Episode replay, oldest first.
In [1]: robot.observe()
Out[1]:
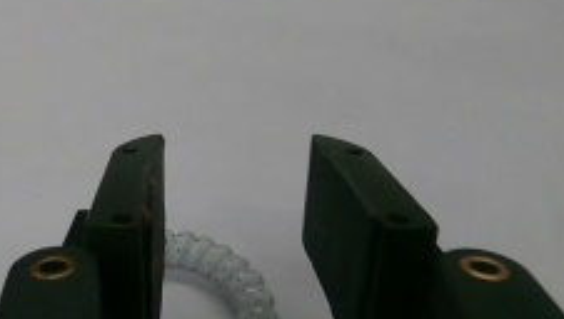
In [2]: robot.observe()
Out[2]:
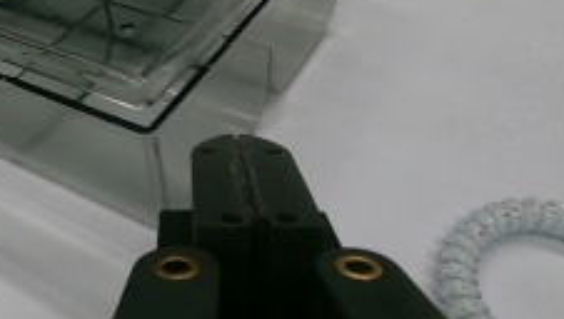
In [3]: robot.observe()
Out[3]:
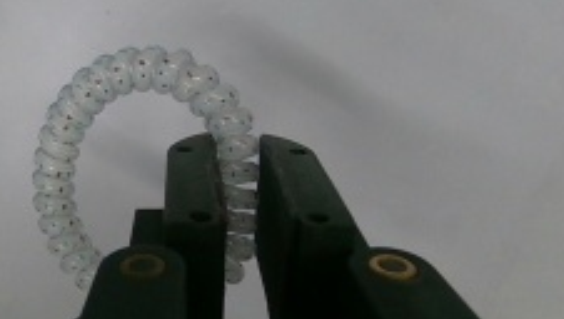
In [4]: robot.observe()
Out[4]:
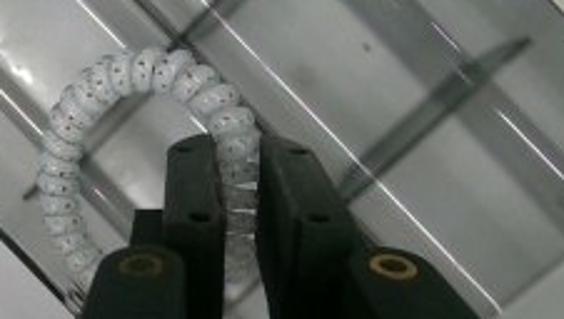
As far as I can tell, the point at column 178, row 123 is 0.160 m from the camera.
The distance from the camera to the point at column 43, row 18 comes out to 0.154 m.
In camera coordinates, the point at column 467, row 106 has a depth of 0.165 m.
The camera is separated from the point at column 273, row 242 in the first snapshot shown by 0.142 m.
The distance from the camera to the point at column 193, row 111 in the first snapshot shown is 0.175 m.
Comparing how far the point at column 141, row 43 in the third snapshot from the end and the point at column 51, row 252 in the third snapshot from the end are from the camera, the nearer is the point at column 51, row 252 in the third snapshot from the end.
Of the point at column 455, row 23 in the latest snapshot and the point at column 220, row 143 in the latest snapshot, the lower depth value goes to the point at column 220, row 143 in the latest snapshot.
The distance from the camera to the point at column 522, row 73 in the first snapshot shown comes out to 0.196 m.
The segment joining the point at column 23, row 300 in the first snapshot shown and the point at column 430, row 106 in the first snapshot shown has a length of 0.149 m.
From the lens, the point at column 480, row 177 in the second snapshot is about 0.167 m away.
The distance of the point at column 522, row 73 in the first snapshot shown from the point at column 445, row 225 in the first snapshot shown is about 0.075 m.
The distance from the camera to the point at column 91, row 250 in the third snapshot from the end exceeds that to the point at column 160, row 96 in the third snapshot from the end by 0.027 m.
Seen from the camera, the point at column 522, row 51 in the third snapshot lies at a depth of 0.172 m.
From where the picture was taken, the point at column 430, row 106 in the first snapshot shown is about 0.182 m away.
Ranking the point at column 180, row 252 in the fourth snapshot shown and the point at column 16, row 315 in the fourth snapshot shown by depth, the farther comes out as the point at column 16, row 315 in the fourth snapshot shown.
